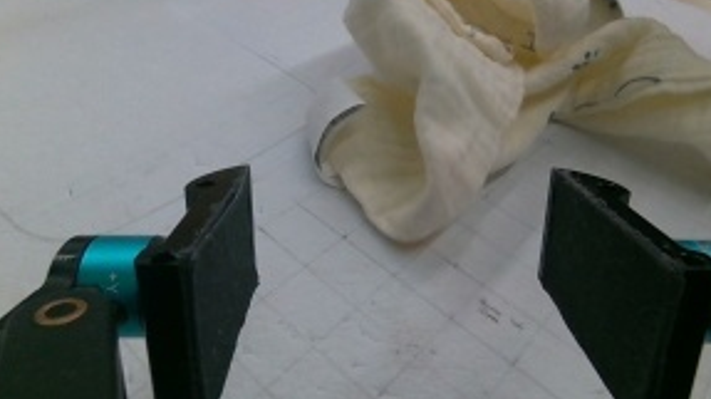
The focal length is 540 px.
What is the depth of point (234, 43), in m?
0.300
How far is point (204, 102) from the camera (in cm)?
25.4
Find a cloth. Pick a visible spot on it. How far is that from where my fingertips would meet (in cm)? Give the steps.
Where the fingertips would meet: at (392, 216), depth ≈ 11.4 cm
Cloth: at (479, 75), depth ≈ 20.5 cm
Forward = object depth - fingertip depth = 20.5 - 11.4 = 9.1 cm
Right of the fingertips ≈ 4.1 cm
Down from the fingertips ≈ -4.8 cm
Straight-line distance = sqrt(forward^2 + right^2 + down^2) = sqrt(9.1^2 + 4.1^2 + (-4.8)^2) = 11.1 cm
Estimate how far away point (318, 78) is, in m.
0.281
